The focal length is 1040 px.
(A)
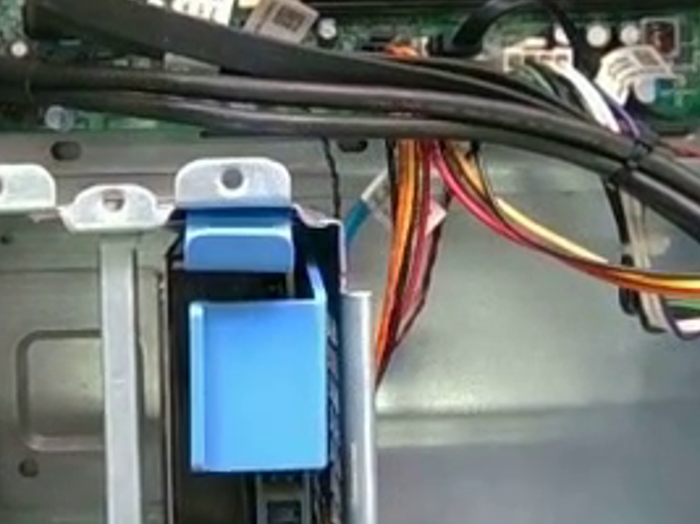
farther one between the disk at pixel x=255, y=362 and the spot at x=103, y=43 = spot at x=103, y=43
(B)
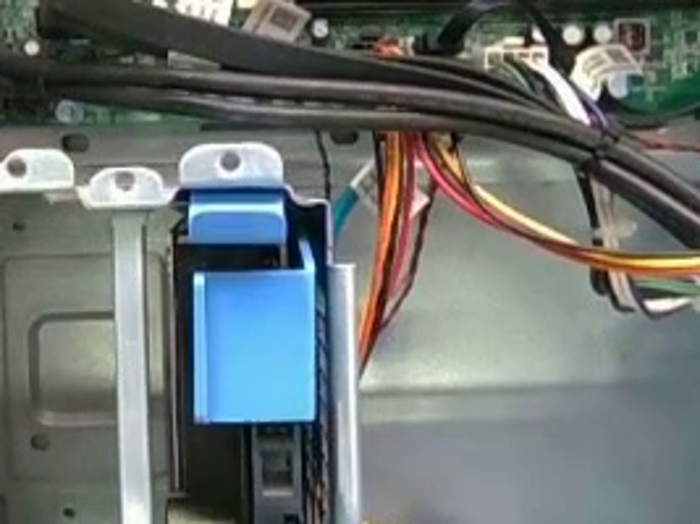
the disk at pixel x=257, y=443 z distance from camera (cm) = 18
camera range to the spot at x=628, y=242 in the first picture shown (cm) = 26
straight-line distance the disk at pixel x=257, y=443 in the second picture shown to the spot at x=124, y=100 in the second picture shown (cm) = 10
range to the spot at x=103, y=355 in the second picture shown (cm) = 33
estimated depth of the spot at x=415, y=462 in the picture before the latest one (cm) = 32
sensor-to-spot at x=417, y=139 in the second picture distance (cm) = 26
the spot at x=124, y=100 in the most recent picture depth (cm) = 25
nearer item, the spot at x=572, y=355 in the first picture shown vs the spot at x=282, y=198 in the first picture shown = spot at x=282, y=198 in the first picture shown
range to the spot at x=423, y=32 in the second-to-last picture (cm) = 29
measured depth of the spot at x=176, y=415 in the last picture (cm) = 18
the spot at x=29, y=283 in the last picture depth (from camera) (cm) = 32
